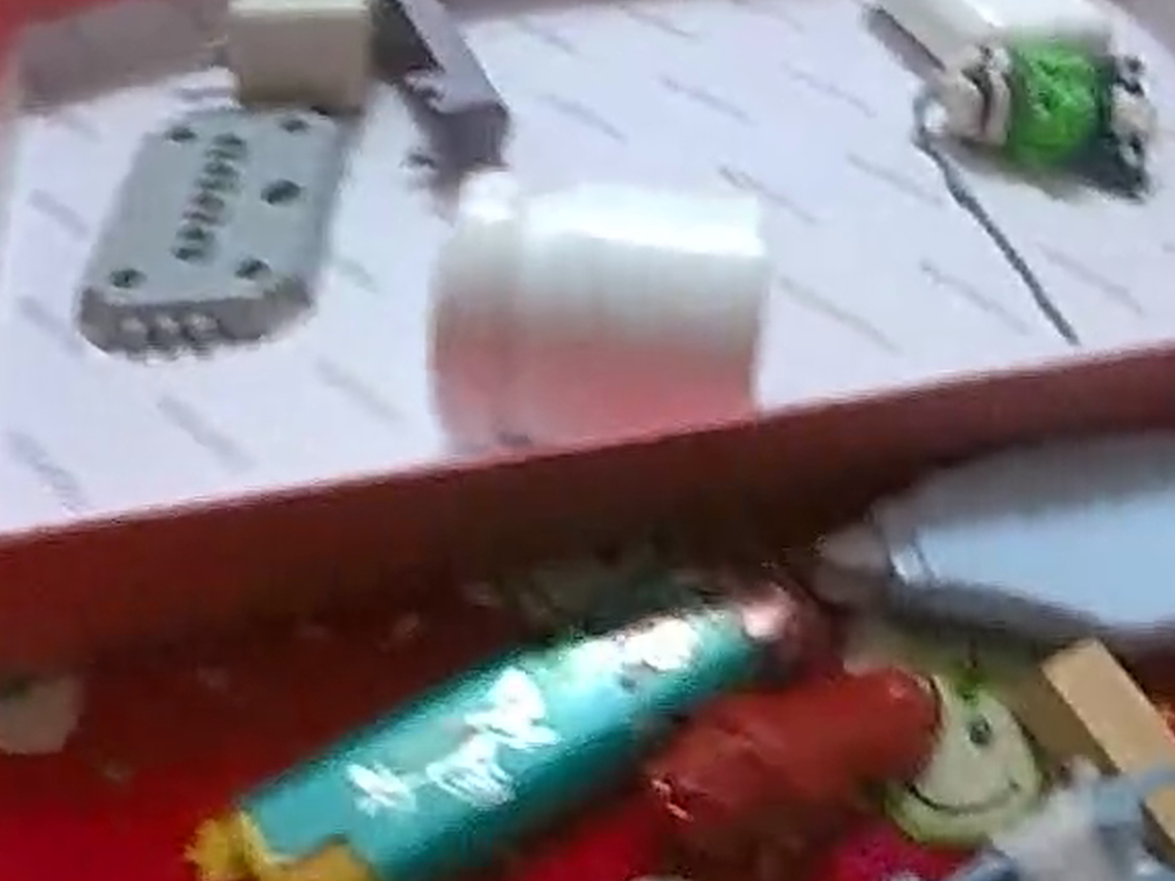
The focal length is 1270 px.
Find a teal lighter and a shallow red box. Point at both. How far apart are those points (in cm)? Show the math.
Teal lighter: pixel (503, 770), depth ≈ 15.1 cm
Shallow red box: pixel (458, 540), depth ≈ 16.2 cm
Difference in the image plane ≈ 3.0 cm
Depth difference = 16.2 - 15.1 = 1.1 cm
Distance = √(difference in the image plane² + depth difference²) = √(3.0² + 1.1²) = 3.2 cm
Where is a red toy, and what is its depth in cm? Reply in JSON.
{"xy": [791, 770], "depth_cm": 15.2}
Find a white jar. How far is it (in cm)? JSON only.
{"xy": [596, 309], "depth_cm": 15.7}
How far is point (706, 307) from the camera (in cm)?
15.9
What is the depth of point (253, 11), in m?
0.217
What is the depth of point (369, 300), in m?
0.205
